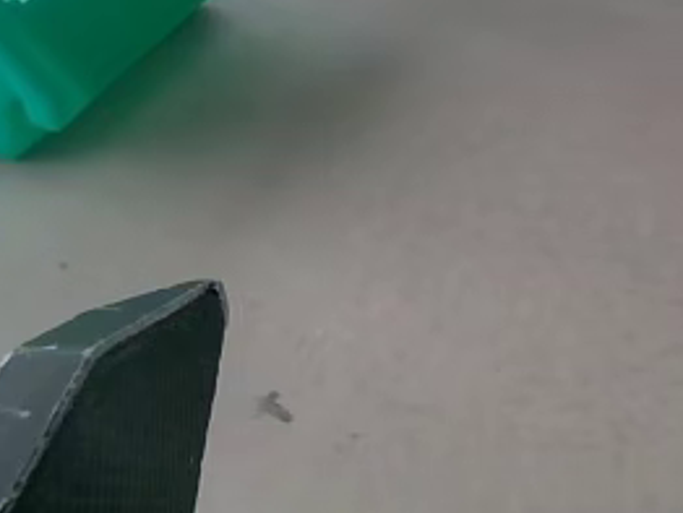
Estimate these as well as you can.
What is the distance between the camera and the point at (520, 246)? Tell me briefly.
Looks like 238mm.

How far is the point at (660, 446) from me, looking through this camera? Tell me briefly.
About 190mm.

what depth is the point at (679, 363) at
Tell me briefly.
207mm or so.

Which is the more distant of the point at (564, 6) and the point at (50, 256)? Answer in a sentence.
The point at (564, 6) is the farther one.

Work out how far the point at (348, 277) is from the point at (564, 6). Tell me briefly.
About 150mm apart.

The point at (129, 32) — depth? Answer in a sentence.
It's 268mm away.

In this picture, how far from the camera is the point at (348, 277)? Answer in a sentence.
It's roughly 232mm from the lens.

